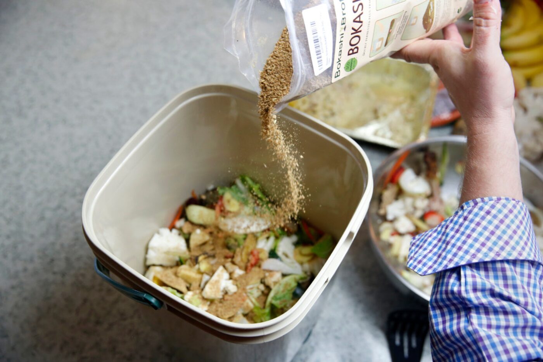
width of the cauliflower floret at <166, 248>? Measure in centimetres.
about 5.9 cm
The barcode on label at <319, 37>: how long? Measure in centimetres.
about 6.6 cm
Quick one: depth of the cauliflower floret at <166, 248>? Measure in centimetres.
about 87.4 cm
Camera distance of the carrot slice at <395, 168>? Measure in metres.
about 1.006 m
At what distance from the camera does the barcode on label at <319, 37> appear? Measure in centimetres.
about 66.1 cm
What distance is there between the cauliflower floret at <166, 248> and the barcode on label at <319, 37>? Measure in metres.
about 0.365 m
